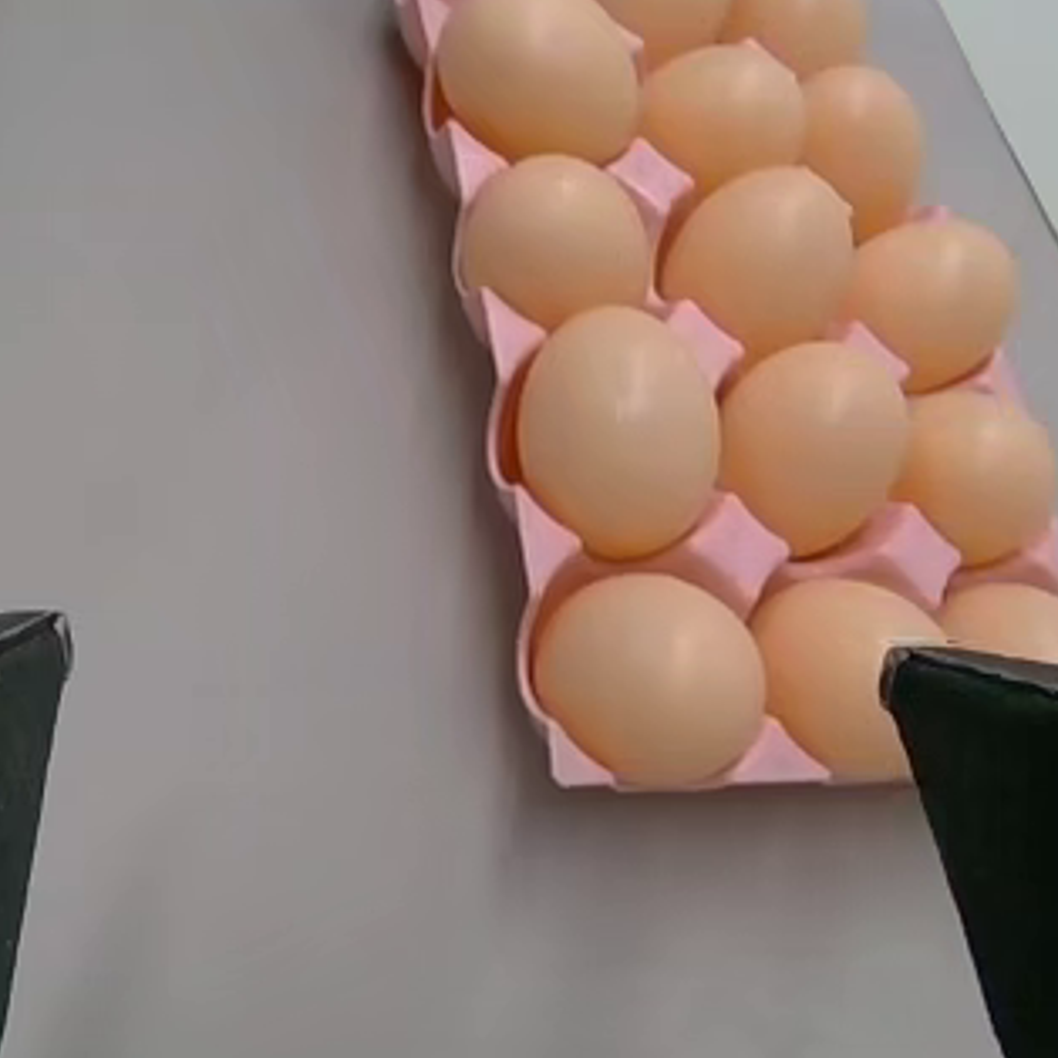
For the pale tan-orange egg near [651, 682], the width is 0.04 m.
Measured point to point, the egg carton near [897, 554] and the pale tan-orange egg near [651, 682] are 0.08 m apart.
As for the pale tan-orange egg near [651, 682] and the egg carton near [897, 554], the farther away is the egg carton.
